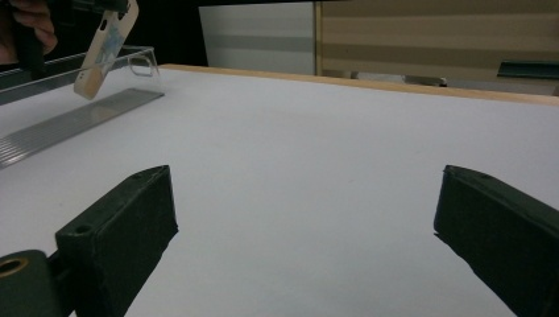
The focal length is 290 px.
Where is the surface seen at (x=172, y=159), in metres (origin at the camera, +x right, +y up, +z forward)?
(-0.110, -0.001, 0.295)

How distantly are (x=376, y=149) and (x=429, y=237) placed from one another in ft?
0.363

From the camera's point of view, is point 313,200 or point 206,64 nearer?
point 313,200

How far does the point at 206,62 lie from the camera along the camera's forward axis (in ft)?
5.176

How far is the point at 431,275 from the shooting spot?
16.5 centimetres

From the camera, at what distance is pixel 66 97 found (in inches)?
13.59

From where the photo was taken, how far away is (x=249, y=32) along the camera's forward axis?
1610 mm

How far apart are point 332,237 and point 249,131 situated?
0.581 ft

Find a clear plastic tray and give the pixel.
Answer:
(71,119)

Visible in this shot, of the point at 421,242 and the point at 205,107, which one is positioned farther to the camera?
the point at 205,107

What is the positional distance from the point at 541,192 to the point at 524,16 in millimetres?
1225

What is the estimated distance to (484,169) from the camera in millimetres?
241

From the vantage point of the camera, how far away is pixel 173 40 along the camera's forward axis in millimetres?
1325

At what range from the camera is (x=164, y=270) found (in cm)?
18.3

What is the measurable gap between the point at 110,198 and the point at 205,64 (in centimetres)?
162.8

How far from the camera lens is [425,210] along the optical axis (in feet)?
0.682

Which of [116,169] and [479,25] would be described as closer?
[116,169]

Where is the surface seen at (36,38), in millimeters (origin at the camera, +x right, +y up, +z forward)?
(-287, 141, 337)
